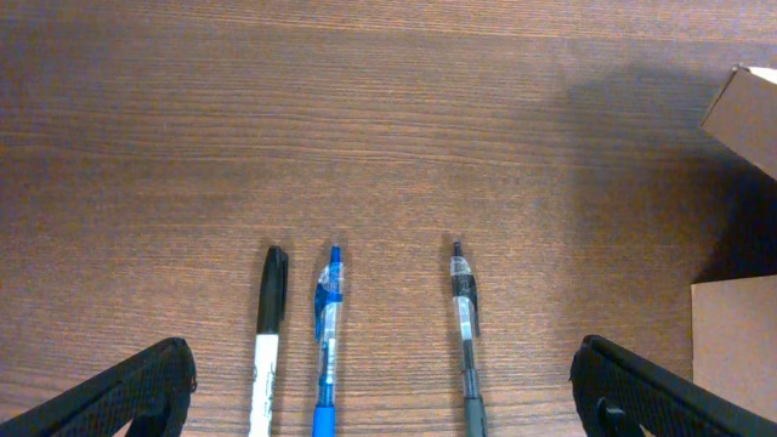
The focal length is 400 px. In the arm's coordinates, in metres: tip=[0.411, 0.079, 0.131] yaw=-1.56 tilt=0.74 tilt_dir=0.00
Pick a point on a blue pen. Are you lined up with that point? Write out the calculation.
Blue pen: at (330, 279)
Where the gripper would land if lowered straight down: (384, 344)
Error right in the picture ≈ -0.032 m
Error up in the picture ≈ 0.035 m
Picture right, in the arm's axes = (cos(yaw), sin(yaw)) = (cos(-1.56), sin(-1.56)) = (0.011, -1.000)
Picture up, in the arm's axes = (-sin(yaw), cos(yaw)) = (1.000, 0.011)
Move = error right × picture right + error up × picture up = -0.032 × (0.011, -1.000) + 0.035 × (1.000, 0.011) = (0.035, 0.032) m
New position = tip + move = (0.411, 0.079) + (0.035, 0.032) = (0.446, 0.111) m
Length of the move = √(0.035² + 0.032²) = 0.047 m
Lined up (within 0.02 m)? 0.047 ≥ 0.02, so no
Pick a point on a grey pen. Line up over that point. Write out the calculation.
Grey pen: at (465, 289)
Where the gripper would land if lowered straight down: (384, 344)
Error right in the picture ≈ 0.047 m
Error up in the picture ≈ 0.030 m
Picture right, in the arm's axes = (cos(yaw), sin(yaw)) = (cos(-1.56), sin(-1.56)) = (0.011, -1.000)
Picture up, in the arm's axes = (-sin(yaw), cos(yaw)) = (1.000, 0.011)
Move = error right × picture right + error up × picture up = 0.047 × (0.011, -1.000) + 0.030 × (1.000, 0.011) = (0.031, -0.047) m
New position = tip + move = (0.411, 0.079) + (0.031, -0.047) = (0.442, 0.032) m
Length of the move = √(0.031² + (-0.047)²) = 0.056 m
Lined up already (within 0.02 m)? 0.056 ≥ 0.02, so no
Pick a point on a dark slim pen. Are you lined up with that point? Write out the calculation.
Dark slim pen: at (276, 261)
Where the gripper would land if lowered straight down: (384, 344)
Error right in the picture ≈ -0.064 m
Error up in the picture ≈ 0.046 m
Picture right, in the arm's axes = (cos(yaw), sin(yaw)) = (cos(-1.56), sin(-1.56)) = (0.011, -1.000)
Picture up, in the arm's axes = (-sin(yaw), cos(yaw)) = (1.000, 0.011)
Move = error right × picture right + error up × picture up = -0.064 × (0.011, -1.000) + 0.046 × (1.000, 0.011) = (0.045, 0.065) m
New position = tip + move = (0.411, 0.079) + (0.045, 0.065) = (0.456, 0.144) m
Length of the move = √(0.045² + 0.065²) = 0.079 m
Lined up (within 0.02 m)? 0.079 ≥ 0.02, so no
